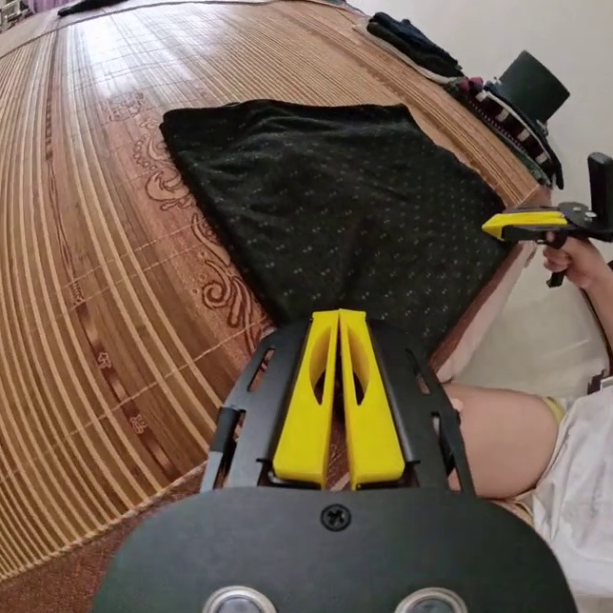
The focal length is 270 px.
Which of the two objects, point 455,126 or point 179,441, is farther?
point 455,126

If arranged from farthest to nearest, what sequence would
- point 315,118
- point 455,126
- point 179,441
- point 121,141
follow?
point 455,126 > point 315,118 > point 121,141 > point 179,441

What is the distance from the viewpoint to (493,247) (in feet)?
1.169

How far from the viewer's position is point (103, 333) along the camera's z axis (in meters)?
0.175

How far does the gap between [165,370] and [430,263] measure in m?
0.291

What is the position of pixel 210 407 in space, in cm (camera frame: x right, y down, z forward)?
(-7.1, 7.2, 18.1)

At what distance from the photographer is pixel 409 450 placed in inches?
2.46

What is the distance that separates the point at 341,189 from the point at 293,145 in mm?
83

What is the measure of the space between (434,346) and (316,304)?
0.132 meters

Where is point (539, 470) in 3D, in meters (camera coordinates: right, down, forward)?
(0.418, 0.304, 0.311)

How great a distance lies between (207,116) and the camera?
0.914ft

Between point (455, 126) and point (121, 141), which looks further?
point (455, 126)

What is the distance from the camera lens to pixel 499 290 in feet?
1.209

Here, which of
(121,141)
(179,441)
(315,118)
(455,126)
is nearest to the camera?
(179,441)

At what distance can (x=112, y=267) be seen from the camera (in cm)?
19.5

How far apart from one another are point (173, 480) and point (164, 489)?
0.011 meters

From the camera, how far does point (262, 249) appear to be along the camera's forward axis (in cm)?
22.4

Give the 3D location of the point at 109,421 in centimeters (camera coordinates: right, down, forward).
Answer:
(-14.3, 7.9, 15.4)

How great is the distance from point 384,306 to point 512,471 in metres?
0.397

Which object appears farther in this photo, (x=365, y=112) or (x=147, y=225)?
(x=365, y=112)

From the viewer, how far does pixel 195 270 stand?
0.714ft

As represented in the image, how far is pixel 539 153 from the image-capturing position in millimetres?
615

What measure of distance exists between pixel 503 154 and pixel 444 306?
0.672 meters
